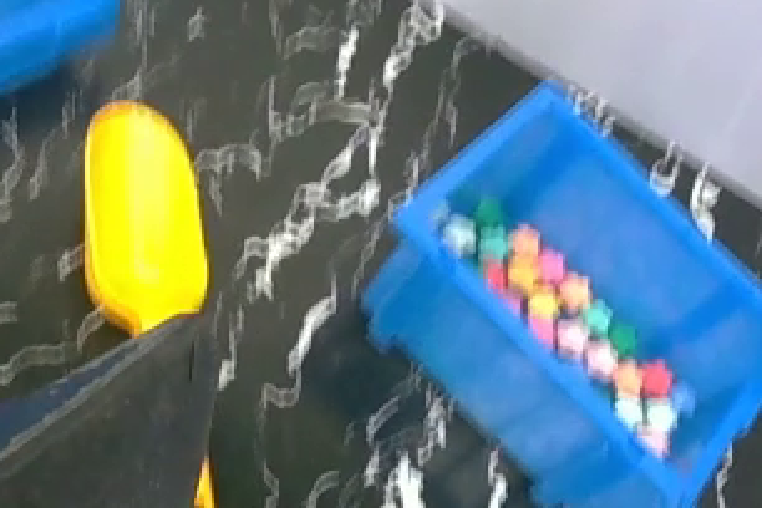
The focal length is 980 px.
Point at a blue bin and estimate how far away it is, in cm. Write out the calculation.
Position in the image: (561, 180)
Edge pixels: (489, 432), (691, 222)
Apparent size = sqrt((691 - 489)**2 + (432 - 222)**2) = 291 px
Actual size ~ 17.5 cm
Depth = focal length * actual size / apparent size = 980 * 17.5 / 291 = 58.9 cm
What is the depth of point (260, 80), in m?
0.64
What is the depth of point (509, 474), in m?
0.58
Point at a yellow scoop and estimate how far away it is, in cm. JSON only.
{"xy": [145, 267], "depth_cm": 50.3}
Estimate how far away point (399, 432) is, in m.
0.56
